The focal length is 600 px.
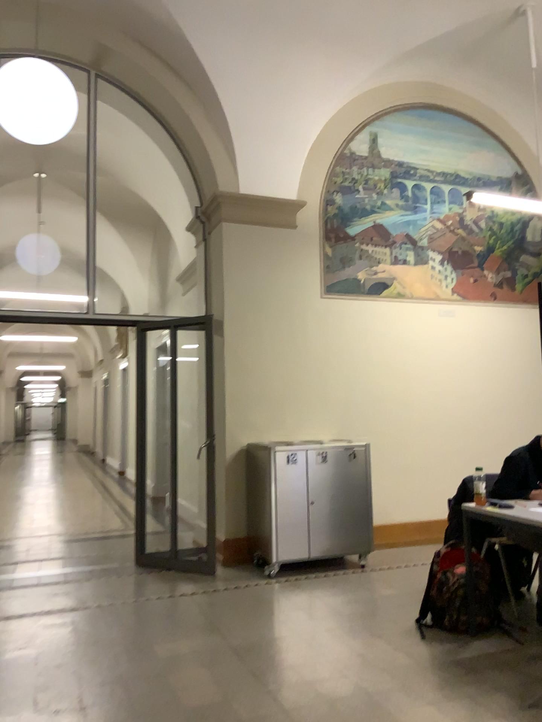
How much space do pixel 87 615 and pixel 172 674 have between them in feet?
3.56

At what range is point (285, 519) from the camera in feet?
15.3

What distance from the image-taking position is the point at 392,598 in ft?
12.7

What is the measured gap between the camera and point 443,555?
363 cm

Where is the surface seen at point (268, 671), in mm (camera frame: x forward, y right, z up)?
(2855, -8, -1515)

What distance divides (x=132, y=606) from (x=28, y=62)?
337cm

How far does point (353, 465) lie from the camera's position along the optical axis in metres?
4.99

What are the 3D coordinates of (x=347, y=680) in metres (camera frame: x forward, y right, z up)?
(2.76, 0.36, -1.50)

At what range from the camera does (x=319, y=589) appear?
409cm

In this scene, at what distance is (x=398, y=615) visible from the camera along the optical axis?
3574mm

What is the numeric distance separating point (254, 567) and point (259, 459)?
0.84 metres

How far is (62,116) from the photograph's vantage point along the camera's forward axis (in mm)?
3498

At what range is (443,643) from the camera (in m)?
3.15

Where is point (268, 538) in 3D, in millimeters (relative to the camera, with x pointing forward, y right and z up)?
(4645, -13, -1438)

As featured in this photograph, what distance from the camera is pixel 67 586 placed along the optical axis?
429 centimetres

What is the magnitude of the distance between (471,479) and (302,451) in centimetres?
138
